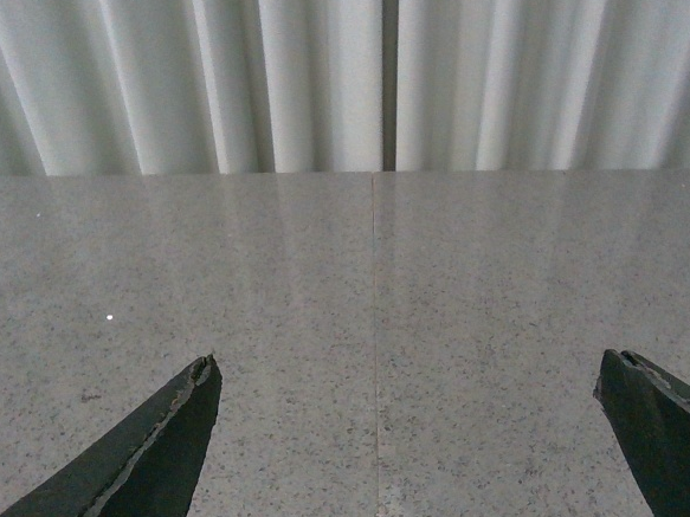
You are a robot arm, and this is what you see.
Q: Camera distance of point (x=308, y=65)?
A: 63 cm
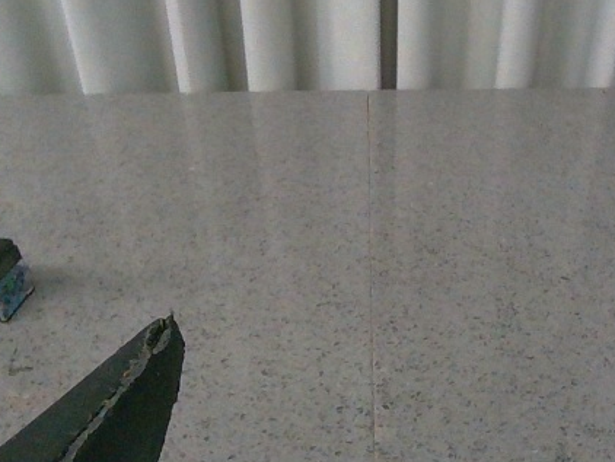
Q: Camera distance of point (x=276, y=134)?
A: 56 cm
